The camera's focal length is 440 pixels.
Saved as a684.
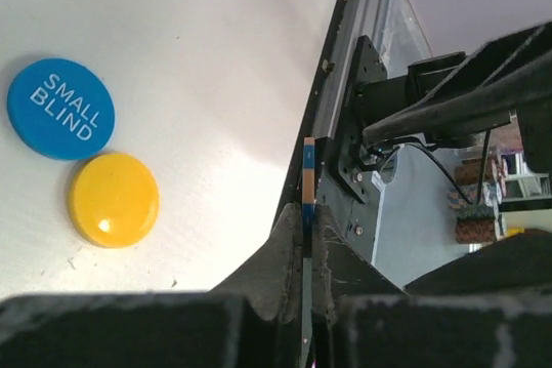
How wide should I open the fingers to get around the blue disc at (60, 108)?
49 millimetres.
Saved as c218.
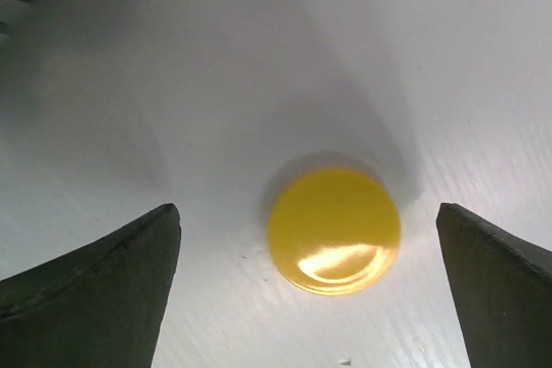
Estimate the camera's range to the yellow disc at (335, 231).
164 millimetres.
